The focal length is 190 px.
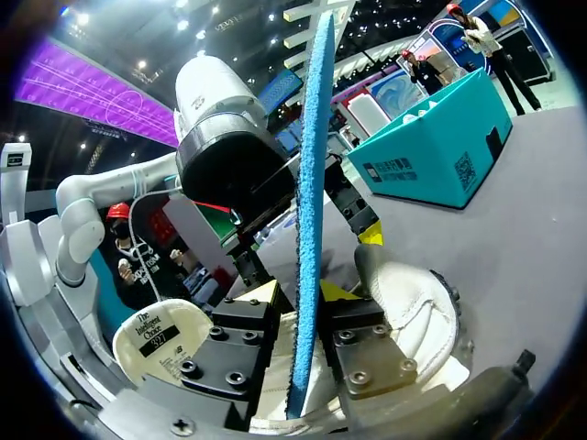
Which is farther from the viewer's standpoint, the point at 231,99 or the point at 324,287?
the point at 231,99

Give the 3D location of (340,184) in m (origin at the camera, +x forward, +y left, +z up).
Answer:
(0.144, -0.032, 0.020)

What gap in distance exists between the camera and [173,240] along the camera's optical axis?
4.534 metres

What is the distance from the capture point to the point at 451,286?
5.34 inches

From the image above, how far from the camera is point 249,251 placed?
0.577 ft

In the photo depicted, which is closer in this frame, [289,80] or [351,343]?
[351,343]

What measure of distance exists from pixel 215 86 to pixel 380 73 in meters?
9.403

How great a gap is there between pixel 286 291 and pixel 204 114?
36.5 cm

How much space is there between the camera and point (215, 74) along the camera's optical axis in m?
0.188

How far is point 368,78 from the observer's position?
21.890 feet

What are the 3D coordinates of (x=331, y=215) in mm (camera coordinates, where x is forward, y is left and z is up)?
(687, -120, -17)

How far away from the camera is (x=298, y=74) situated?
6.582 m

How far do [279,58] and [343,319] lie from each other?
823.9cm

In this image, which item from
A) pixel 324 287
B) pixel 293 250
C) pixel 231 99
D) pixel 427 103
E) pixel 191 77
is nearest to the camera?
pixel 324 287

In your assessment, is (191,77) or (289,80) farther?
(289,80)

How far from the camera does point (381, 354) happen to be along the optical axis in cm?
5.2

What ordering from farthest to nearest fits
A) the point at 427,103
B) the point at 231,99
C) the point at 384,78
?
the point at 384,78 → the point at 427,103 → the point at 231,99

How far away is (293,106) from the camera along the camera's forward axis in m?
7.269

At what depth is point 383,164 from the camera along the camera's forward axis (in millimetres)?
363

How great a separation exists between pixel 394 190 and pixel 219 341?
42.6cm

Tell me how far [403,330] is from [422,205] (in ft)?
1.003

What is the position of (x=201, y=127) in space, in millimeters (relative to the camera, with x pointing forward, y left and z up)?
(105, 62, 53)

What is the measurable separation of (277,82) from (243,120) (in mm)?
8246
